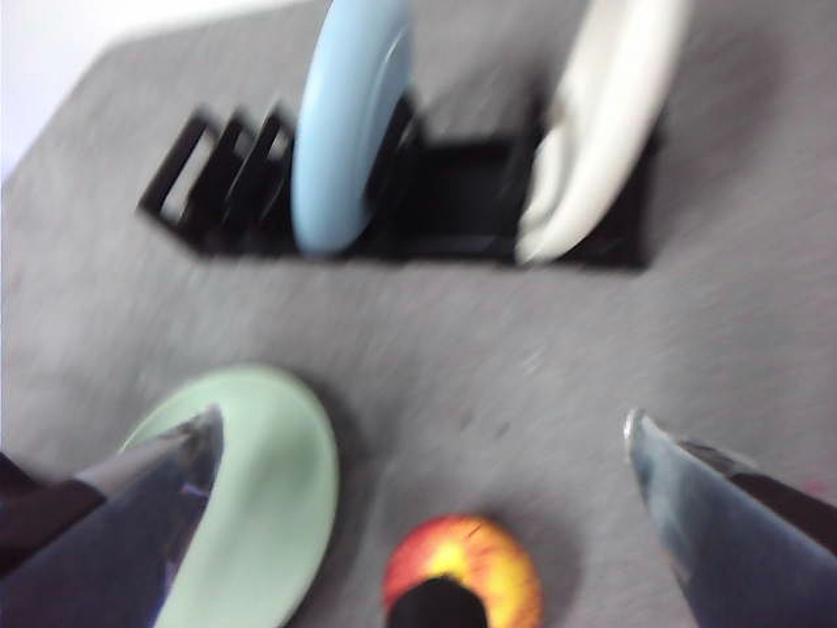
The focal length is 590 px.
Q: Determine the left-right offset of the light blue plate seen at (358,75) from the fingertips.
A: Just about 38 mm left.
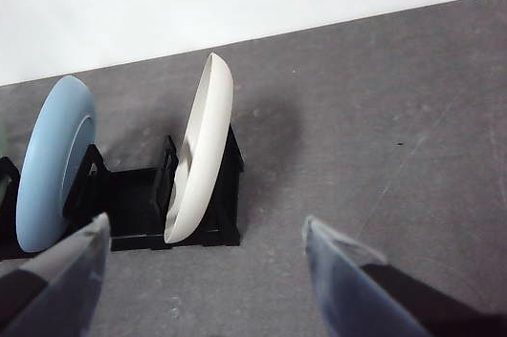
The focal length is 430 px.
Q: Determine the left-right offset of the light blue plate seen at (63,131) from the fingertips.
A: Just about 139 mm left.
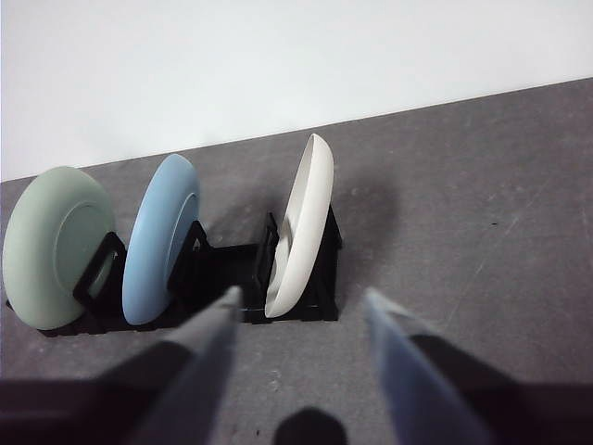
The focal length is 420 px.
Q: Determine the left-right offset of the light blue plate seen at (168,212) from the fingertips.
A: Just about 134 mm left.
